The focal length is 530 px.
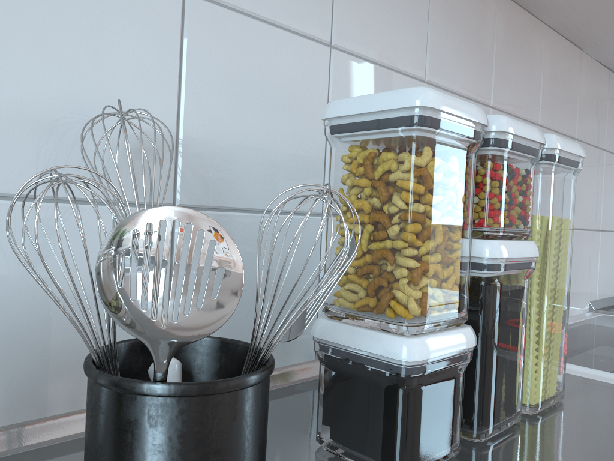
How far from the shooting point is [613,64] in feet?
3.90

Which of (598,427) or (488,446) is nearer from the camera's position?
(488,446)

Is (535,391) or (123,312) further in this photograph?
(535,391)

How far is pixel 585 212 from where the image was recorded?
3.78 feet

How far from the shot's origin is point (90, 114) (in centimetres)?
41

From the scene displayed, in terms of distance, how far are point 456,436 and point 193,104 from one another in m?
0.34

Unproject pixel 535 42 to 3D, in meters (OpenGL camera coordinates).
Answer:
(0.43, 0.32, -0.94)

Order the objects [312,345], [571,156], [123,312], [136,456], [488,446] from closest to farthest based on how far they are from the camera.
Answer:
[123,312]
[136,456]
[488,446]
[571,156]
[312,345]

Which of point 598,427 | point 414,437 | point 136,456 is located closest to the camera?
point 136,456

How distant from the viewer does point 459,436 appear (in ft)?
1.29

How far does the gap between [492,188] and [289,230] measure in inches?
8.4

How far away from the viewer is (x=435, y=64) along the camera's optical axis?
73 centimetres

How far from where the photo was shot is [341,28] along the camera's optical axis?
59 centimetres

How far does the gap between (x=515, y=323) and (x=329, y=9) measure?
0.37 metres

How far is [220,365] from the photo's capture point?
318mm

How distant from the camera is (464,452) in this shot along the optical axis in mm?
406

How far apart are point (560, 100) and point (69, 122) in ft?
3.13

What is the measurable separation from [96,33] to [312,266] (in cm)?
31

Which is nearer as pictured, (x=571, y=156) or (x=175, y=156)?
(x=175, y=156)

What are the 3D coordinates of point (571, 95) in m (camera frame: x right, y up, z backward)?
(0.56, 0.26, -1.07)

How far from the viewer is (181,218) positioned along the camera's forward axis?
21cm

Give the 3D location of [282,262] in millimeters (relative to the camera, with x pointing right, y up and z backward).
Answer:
(-9, -39, -549)

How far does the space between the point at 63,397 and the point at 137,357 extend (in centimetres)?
14
